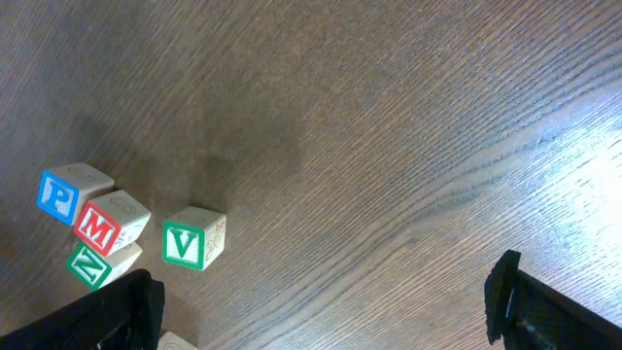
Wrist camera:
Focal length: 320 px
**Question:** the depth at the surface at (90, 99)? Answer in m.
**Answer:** about 0.226 meters

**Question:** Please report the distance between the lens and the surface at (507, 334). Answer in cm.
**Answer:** about 8.3 centimeters

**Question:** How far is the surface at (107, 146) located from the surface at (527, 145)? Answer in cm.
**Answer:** about 27.8 centimeters

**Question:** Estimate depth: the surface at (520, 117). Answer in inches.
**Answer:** about 6.9 inches

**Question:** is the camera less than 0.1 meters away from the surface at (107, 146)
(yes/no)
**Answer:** no

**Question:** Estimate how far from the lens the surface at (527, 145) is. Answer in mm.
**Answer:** about 177 millimeters

